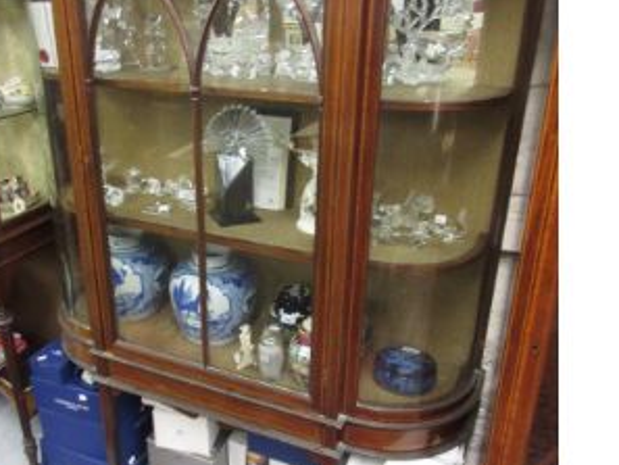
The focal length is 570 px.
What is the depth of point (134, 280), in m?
1.364
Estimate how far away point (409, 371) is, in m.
1.167
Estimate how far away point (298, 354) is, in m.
1.206
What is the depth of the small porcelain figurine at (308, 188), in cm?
113.3
